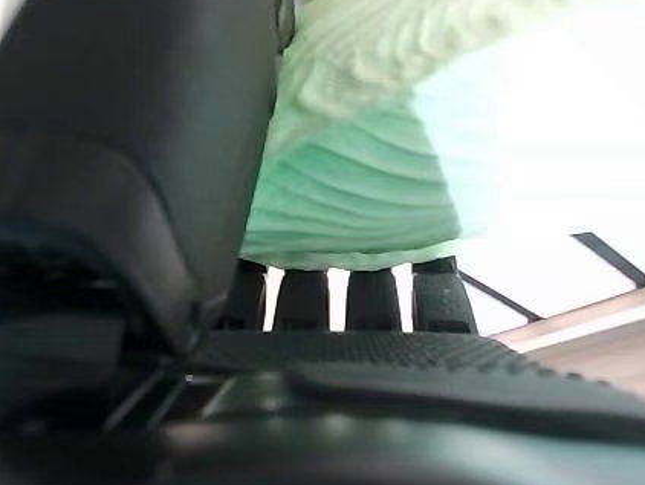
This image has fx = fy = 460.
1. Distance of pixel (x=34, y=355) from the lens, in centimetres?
approximately 5.4 cm
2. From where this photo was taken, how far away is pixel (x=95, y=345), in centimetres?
approximately 5.5 cm
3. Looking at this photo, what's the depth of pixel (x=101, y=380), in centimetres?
approximately 5.4 cm
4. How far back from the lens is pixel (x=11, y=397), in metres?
approximately 0.053 m
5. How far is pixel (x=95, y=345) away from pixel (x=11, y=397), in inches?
approximately 0.4 in
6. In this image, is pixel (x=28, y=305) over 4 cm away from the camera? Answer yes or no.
yes
